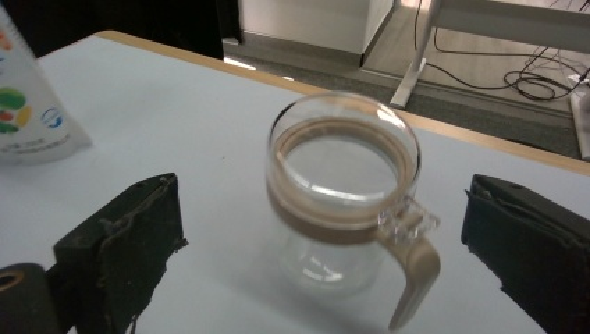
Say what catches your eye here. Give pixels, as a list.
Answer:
- cup (344, 188)

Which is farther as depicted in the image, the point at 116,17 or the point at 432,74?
the point at 432,74

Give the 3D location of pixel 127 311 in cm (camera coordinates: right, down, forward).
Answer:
(-3.5, 3.0, 6.3)

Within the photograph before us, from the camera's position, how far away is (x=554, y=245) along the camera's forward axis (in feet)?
0.207

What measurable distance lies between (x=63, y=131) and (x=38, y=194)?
2.36 inches

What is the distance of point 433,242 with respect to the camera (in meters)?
0.232

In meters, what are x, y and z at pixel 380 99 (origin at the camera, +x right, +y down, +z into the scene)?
(0.422, -0.333, 1.467)

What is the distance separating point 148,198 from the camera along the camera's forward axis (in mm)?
72

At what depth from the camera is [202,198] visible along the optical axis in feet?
0.862

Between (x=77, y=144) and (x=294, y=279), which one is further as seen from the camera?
(x=77, y=144)

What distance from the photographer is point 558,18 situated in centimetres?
121.6

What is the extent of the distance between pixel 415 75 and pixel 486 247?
1669 mm

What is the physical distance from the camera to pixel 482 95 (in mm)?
1504

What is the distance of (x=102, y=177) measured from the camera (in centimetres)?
27.8

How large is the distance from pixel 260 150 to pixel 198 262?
12.3 centimetres

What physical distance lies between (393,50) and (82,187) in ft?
6.120

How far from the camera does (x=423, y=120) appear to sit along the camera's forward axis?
0.350m

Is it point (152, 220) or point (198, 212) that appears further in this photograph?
point (198, 212)
